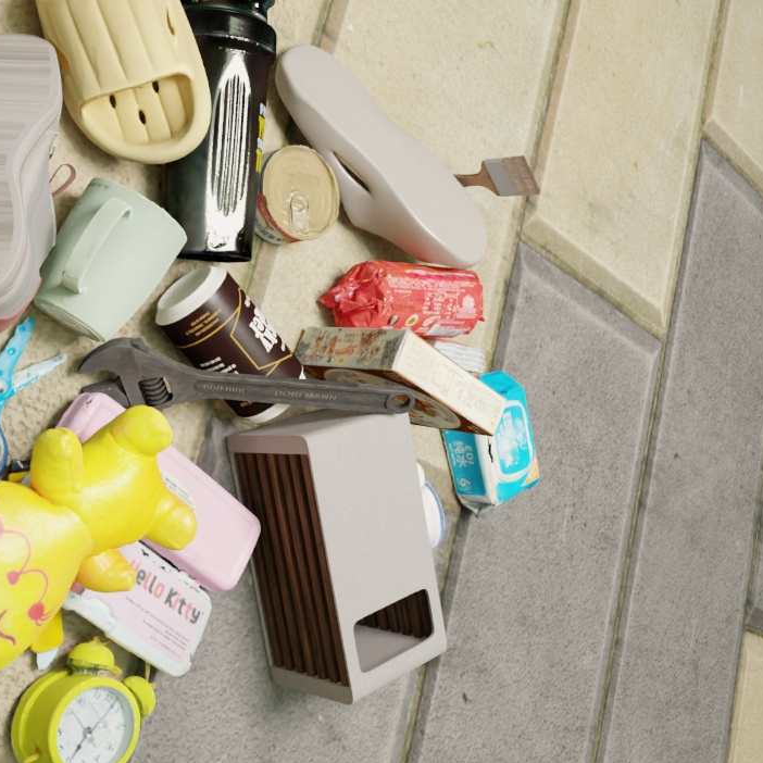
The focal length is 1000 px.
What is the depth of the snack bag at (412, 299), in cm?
98.2
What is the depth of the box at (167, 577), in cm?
77.9
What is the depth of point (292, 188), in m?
0.885
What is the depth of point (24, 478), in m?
0.736
